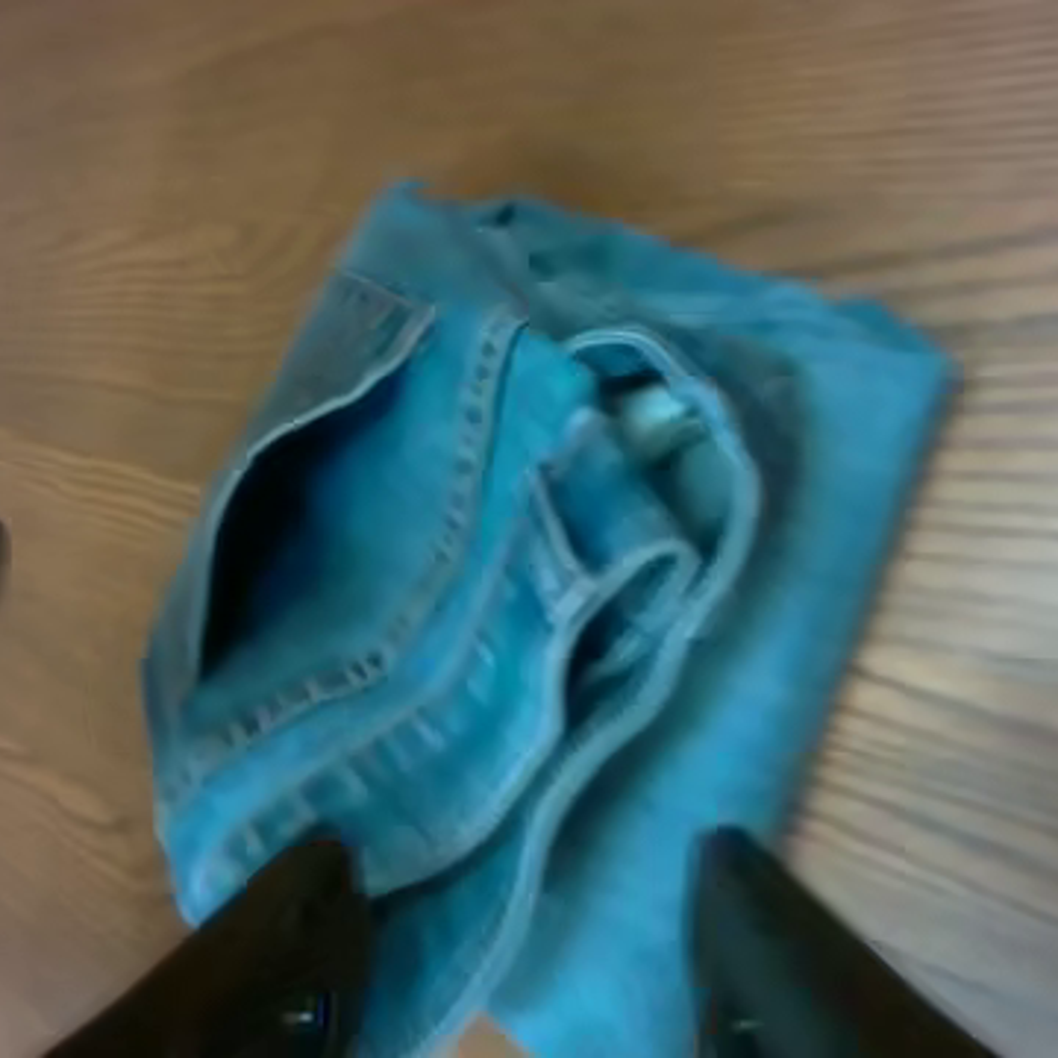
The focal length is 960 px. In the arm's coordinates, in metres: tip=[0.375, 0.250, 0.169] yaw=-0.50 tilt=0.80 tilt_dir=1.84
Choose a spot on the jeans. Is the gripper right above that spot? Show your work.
Jeans: at (524, 583)
Spot straight below the gripper: (936, 730)
Error right in the image ≈ -0.068 m
Error up in the image ≈ 0.036 m
Image right, in the arm's axes = (cos(yaw), sin(yaw)) = (cos(-0.50), sin(-0.50)) = (0.878, -0.479)
Image up, in the arm's axes = (-sin(yaw), cos(yaw)) = (0.479, 0.878)
Move = error right × image right + error up × image up = -0.068 × (0.878, -0.479) + 0.036 × (0.479, 0.878) = (-0.042, 0.064) m
Target = tip + move = (0.375, 0.250) + (-0.042, 0.064) = (0.333, 0.314) m
Distance to move = √((-0.042)² + 0.064²) = 0.077 m
Lined up (within 0.02 m)? 0.077 ≥ 0.02, so no
